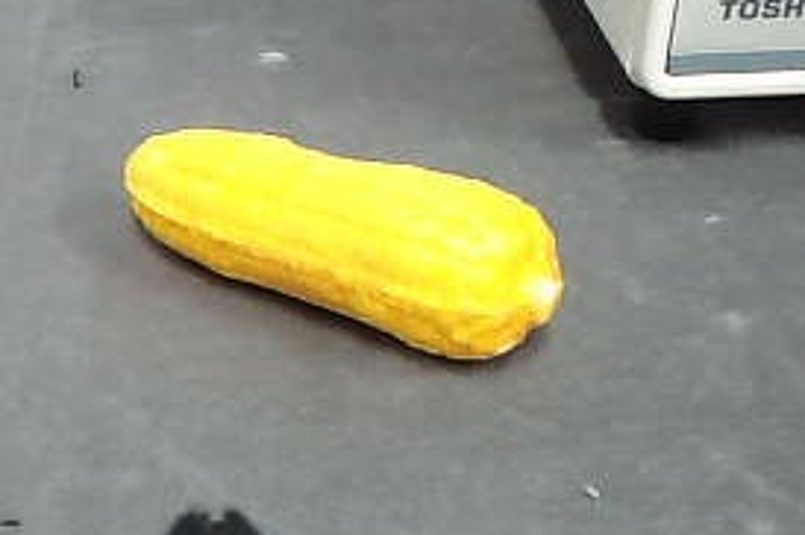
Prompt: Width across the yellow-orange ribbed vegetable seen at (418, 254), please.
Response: The yellow-orange ribbed vegetable seen at (418, 254) has a width of 40 mm.

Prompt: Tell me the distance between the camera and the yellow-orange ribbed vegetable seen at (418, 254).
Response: The yellow-orange ribbed vegetable seen at (418, 254) lies at roughly 330 mm from the camera.

